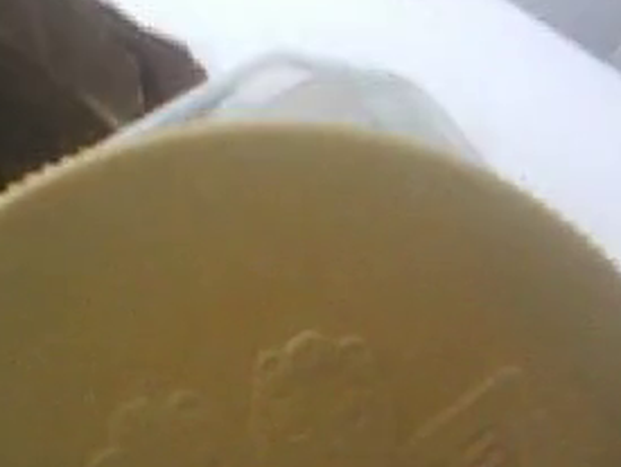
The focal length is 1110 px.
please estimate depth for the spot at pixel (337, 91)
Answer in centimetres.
Its depth is about 66.1 centimetres.
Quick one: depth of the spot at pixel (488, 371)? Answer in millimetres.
About 89 millimetres from the camera.
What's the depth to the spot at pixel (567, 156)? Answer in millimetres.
It's 669 millimetres away.
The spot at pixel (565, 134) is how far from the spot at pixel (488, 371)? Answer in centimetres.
Around 61.0 centimetres, point to point.
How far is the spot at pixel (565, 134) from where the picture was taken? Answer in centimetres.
The spot at pixel (565, 134) sits about 67.8 centimetres away.
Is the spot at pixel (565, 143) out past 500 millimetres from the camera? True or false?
true
